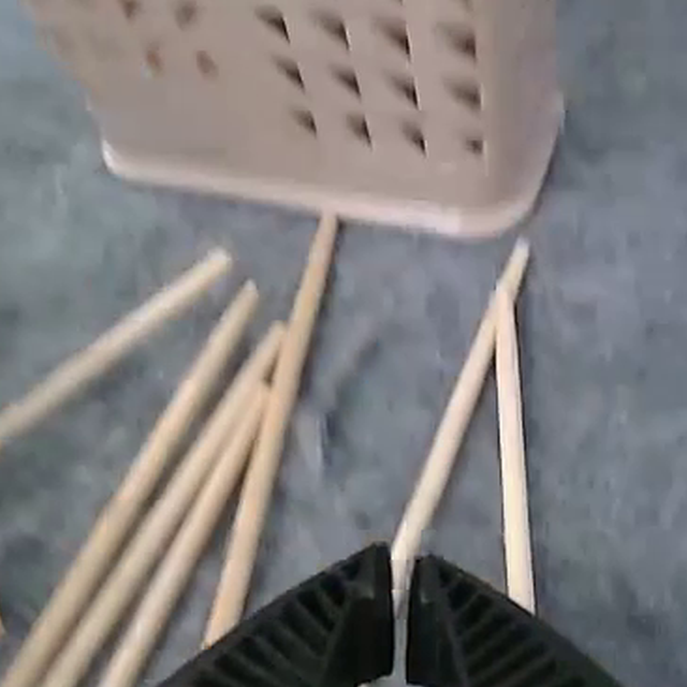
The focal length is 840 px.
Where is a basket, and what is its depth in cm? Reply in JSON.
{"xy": [306, 72], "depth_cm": 21.9}
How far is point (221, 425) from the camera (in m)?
0.220
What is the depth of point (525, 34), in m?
0.205
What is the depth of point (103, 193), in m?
0.273
